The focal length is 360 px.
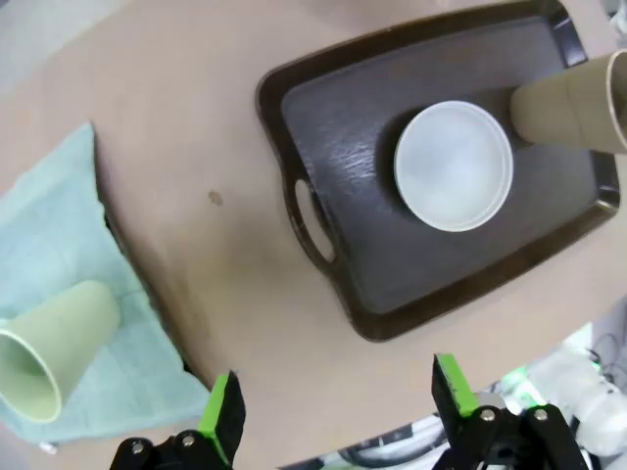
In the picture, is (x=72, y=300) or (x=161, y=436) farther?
(x=161, y=436)

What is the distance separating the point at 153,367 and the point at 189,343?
4.9 centimetres

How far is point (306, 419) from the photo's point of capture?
415mm

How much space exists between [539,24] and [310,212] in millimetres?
367

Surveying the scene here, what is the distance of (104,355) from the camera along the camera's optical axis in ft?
1.068

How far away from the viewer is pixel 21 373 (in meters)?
0.210

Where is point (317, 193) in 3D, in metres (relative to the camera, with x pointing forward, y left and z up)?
(0.339, -0.009, 0.047)

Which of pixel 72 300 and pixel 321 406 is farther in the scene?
pixel 321 406

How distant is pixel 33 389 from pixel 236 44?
35.5 centimetres

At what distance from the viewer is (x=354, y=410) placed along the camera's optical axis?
423 mm

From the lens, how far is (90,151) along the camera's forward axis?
0.952 feet

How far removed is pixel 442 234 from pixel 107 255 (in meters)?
0.345

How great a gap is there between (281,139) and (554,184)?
320 mm

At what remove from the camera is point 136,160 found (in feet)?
1.006

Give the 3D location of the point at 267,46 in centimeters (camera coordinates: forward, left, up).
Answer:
(30.2, 3.9, 18.6)

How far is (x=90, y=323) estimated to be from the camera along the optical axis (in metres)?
0.259

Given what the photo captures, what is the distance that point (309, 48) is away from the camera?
0.307 m

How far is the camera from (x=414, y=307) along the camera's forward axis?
1.206ft

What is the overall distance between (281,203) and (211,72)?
0.144m

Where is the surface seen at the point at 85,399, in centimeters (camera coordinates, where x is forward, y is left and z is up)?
(33.3, 26.3, -18.6)
